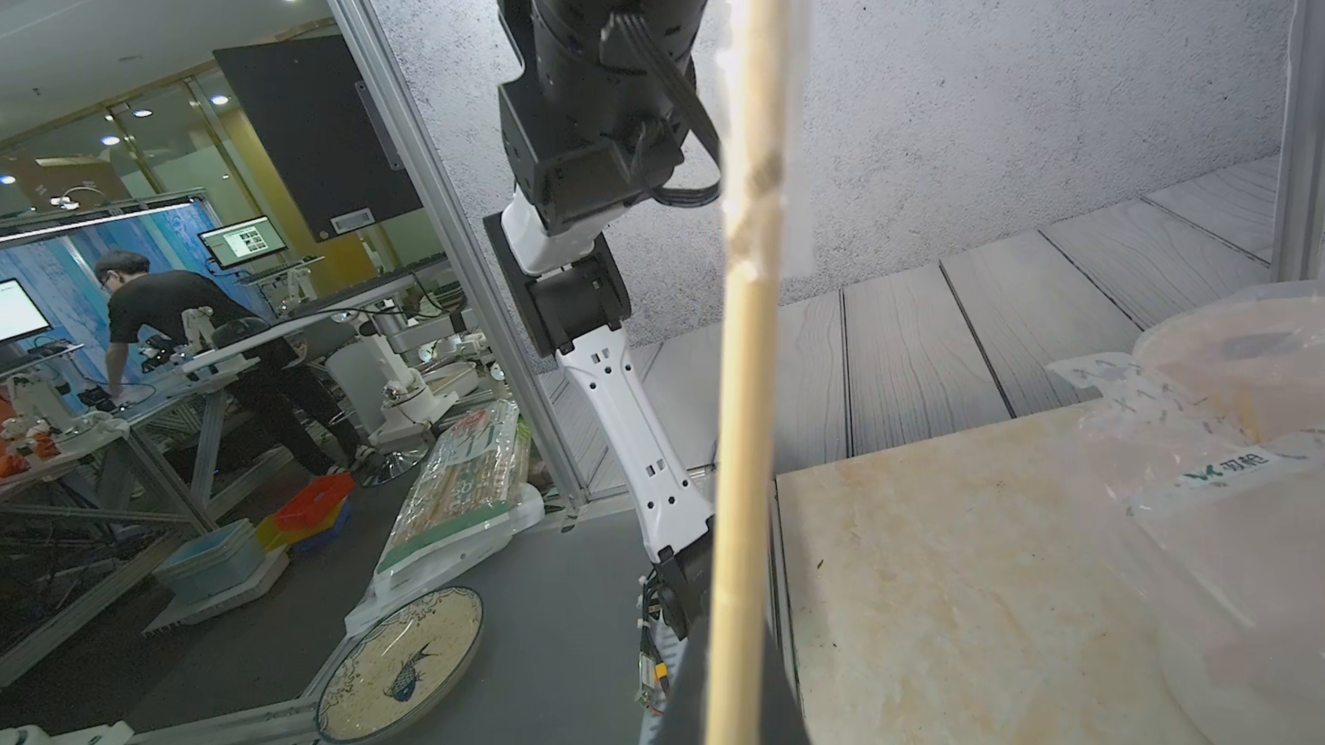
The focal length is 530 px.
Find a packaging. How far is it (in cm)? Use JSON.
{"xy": [1278, 470], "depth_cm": 24.0}
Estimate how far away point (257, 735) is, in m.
0.56
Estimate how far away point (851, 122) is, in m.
0.62
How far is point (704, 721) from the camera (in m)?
0.07
